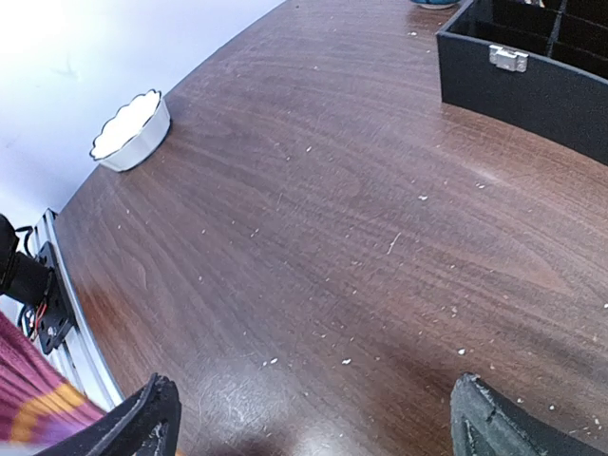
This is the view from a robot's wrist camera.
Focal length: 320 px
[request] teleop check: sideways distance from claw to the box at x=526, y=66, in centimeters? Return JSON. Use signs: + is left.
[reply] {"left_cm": -16.2}
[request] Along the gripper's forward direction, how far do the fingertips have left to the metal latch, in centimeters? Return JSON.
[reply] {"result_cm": 15.9}
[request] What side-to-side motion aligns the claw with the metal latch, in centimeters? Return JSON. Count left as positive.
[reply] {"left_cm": -14.7}
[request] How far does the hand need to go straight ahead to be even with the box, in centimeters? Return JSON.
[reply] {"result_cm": 15.4}
